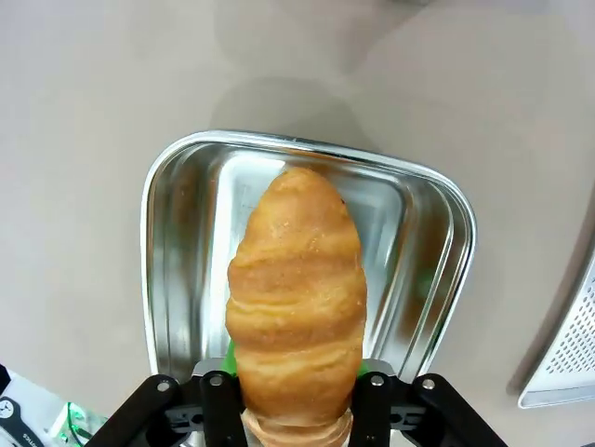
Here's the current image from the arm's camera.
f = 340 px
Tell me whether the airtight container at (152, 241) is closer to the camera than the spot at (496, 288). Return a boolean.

true

